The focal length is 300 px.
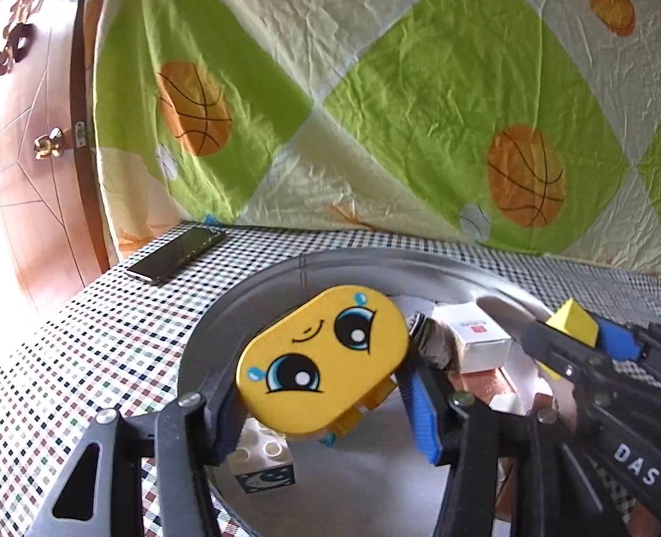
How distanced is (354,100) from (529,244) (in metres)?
0.362

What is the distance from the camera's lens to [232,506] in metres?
0.120

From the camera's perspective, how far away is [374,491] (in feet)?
0.447

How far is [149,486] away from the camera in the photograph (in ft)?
0.402

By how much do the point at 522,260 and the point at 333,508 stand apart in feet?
1.459

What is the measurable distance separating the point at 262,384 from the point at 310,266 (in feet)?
0.610

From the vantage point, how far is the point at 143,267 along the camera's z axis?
0.347m

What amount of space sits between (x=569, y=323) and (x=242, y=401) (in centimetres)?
15.4

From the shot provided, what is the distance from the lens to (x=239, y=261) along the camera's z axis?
0.381 metres

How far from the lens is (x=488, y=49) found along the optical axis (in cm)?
27.0

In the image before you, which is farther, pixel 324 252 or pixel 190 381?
pixel 324 252

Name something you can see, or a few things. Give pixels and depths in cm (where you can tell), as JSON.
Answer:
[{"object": "checked tablecloth", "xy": [92, 357], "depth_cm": 20.8}, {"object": "basketball-print sheet", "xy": [384, 105], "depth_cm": 34.5}, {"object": "black phone", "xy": [175, 253], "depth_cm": 38.2}, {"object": "wooden door", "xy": [29, 143]}, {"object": "white box", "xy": [475, 338], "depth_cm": 19.1}, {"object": "white building brick", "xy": [263, 461], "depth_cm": 11.7}]

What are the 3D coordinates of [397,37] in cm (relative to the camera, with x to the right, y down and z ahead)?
(8.7, -29.7, 29.0)

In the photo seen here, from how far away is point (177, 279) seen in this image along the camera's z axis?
335 mm

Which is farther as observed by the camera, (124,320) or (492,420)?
(124,320)

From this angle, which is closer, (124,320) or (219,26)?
(124,320)

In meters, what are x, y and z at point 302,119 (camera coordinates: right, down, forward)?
(-0.039, -0.212, 0.386)

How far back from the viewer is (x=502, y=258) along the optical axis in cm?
41.3
